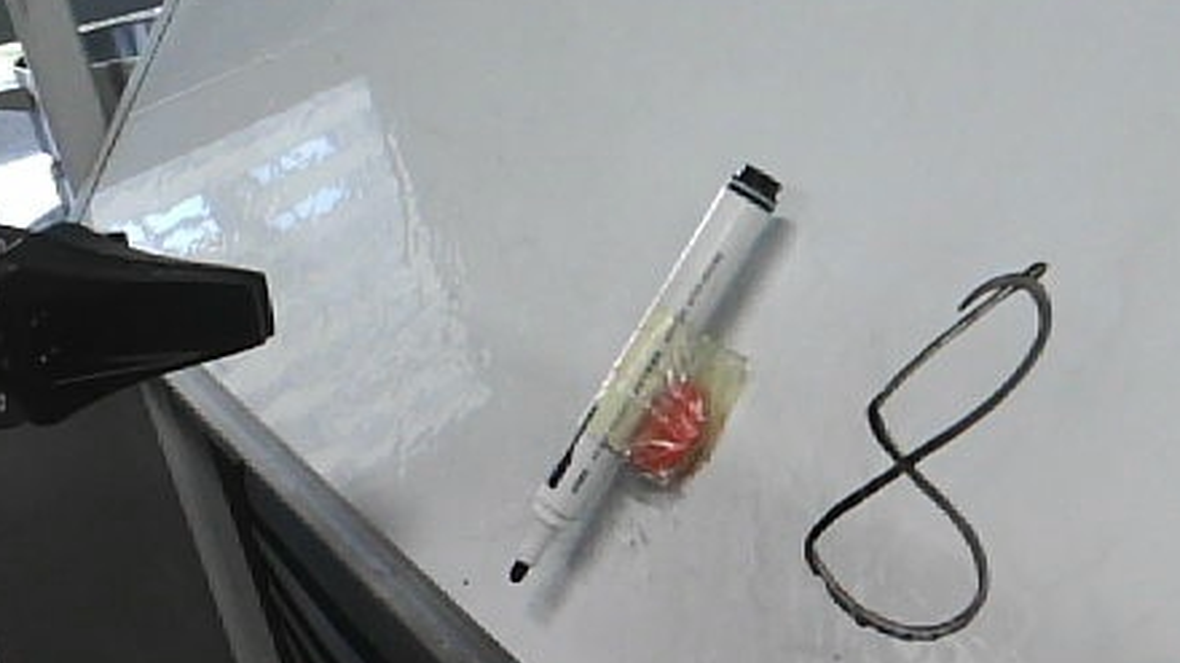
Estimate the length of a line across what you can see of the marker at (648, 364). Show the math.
Real size ≈ 14.8 cm
Edge pixels: (517, 580), (766, 172)
Size in pixels = √((766 - 517)² + (580 - 172)²) = 478 px
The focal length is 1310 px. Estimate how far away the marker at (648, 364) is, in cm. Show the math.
Depth = focal length · real size / size in pixels = 1310 · 14.8 / 478 = 40.6 cm
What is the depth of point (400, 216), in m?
0.577
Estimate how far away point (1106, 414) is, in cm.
28.5
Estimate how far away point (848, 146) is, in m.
0.373
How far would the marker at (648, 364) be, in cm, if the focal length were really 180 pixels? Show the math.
Depth = focal length · real size / size in pixels = 180 · 14.8 / 478 = 5.6 cm
